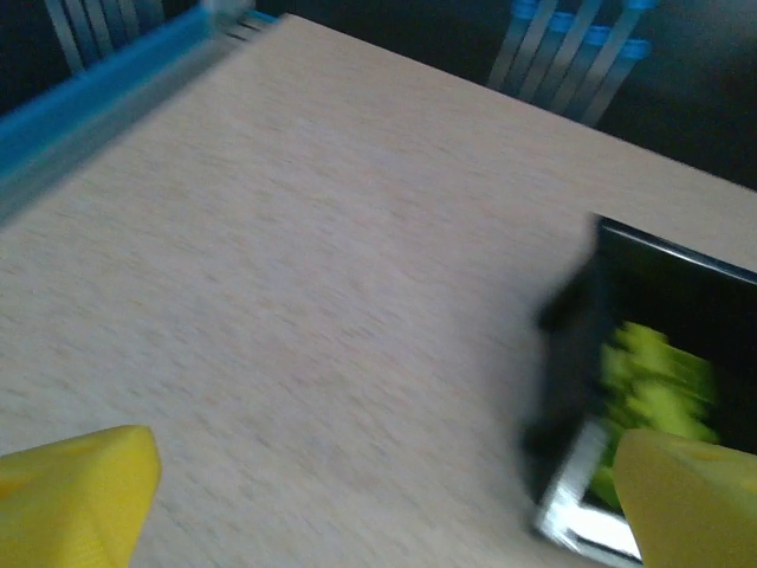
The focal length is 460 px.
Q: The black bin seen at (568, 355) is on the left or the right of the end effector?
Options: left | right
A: right
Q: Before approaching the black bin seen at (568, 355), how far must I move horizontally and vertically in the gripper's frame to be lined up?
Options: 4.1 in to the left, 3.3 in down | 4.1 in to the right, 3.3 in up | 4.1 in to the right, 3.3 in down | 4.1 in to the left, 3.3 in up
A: 4.1 in to the right, 3.3 in down
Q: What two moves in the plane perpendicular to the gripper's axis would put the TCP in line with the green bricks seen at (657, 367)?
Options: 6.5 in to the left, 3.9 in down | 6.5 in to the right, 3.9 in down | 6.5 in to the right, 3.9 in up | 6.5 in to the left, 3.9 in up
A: 6.5 in to the right, 3.9 in down
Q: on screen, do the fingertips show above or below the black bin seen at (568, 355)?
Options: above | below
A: below
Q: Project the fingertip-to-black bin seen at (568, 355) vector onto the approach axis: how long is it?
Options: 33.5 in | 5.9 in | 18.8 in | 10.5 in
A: 5.9 in
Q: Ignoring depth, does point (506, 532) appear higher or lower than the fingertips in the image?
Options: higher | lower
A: lower
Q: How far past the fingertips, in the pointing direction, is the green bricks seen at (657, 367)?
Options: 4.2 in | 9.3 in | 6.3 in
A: 6.3 in
